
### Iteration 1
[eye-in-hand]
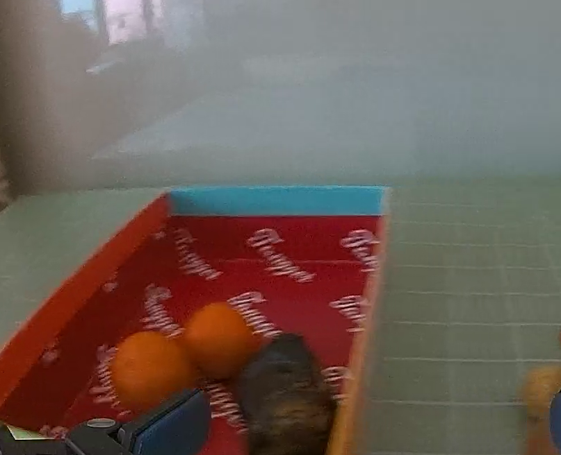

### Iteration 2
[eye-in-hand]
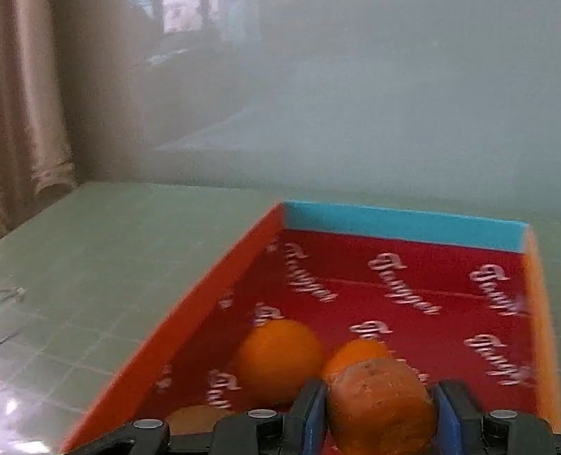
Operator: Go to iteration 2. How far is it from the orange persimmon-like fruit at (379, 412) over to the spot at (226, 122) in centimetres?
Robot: Around 50.7 centimeters, point to point.
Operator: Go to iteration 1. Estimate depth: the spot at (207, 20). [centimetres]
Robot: Its depth is about 53.8 centimeters.
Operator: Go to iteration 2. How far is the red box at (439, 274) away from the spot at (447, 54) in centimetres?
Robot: ~24.8 centimeters
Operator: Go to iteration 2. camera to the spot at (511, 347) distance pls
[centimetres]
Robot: 27.9 centimeters, roughly.
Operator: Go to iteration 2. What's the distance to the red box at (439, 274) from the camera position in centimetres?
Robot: It's 33.6 centimeters away.
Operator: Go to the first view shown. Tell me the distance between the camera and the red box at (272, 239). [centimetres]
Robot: Looks like 38.1 centimeters.
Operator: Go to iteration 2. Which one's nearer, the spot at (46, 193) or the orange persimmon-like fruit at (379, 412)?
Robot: The orange persimmon-like fruit at (379, 412) is closer.
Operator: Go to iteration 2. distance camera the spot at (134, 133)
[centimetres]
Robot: Roughly 64.2 centimeters.
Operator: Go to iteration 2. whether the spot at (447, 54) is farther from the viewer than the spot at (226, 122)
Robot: No.
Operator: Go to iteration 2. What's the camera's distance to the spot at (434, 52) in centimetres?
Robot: It's roughly 47.4 centimeters from the lens.
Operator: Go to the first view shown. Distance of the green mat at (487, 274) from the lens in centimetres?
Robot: Its depth is about 33.8 centimeters.
